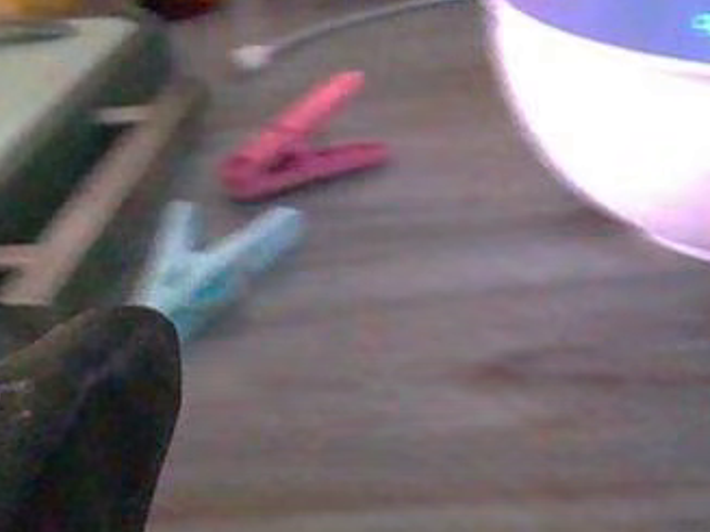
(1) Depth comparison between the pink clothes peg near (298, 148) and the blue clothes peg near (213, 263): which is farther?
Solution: pink clothes peg
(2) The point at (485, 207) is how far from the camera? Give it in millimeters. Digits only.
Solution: 242
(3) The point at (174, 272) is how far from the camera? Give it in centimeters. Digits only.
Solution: 21.0
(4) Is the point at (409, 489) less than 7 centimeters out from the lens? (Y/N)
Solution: N
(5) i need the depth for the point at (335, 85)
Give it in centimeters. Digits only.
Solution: 26.8
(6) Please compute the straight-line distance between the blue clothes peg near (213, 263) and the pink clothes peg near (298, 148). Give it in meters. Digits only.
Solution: 0.062
